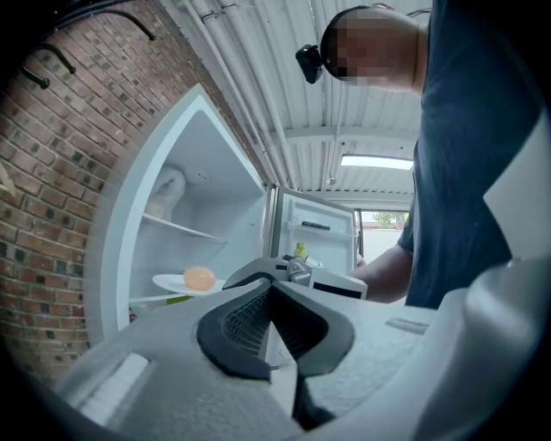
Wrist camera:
Input: Tell me if the point at <232, 253> is beyond 40 inches from the camera.
Output: No
Input: How far do you reckon the point at <300, 243> is from the point at <382, 133>, in inches?
Output: 82.2 inches
Input: Please report the distance between the lens and the point at <368, 238>. Use inches.
Output: 120.9 inches
Input: Distance of the point at <382, 133> from camera < 100 inches?
Output: Yes
Input: Checking: how far is the point at <300, 243> from my camera right now, in inches?
Output: 18.9 inches
